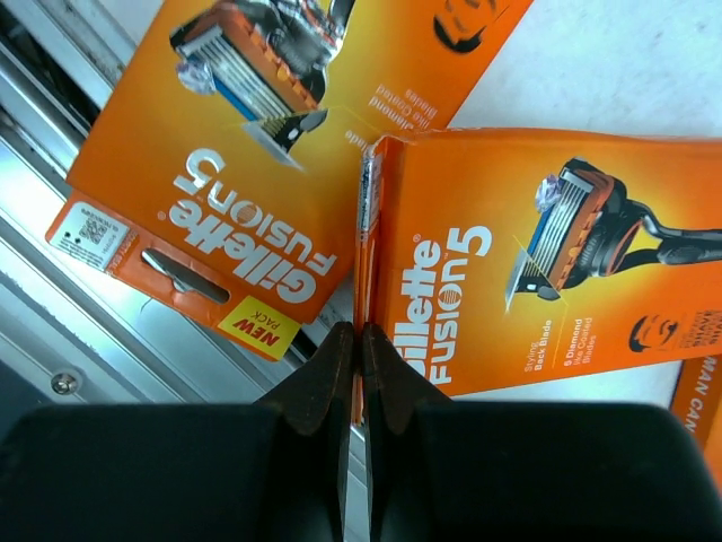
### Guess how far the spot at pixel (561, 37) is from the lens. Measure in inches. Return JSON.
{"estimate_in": 7.2}

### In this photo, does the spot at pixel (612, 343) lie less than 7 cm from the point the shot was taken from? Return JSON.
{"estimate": false}

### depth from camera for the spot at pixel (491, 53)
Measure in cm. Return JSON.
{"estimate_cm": 15.8}

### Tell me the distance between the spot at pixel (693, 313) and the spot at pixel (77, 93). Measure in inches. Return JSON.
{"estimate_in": 10.4}

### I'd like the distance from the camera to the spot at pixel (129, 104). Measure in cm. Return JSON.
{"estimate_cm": 14.3}

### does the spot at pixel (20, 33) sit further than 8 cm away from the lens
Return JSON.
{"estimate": true}

